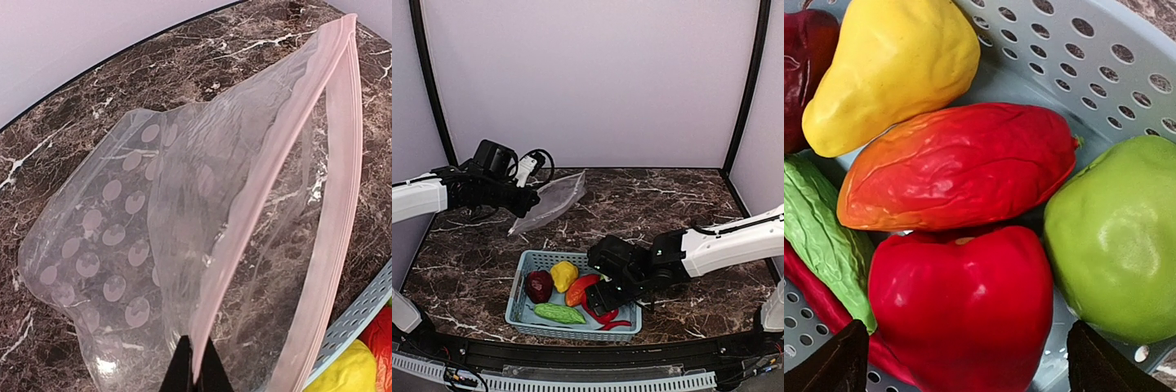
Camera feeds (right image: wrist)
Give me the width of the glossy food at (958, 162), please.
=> Approximately 4.6 centimetres.
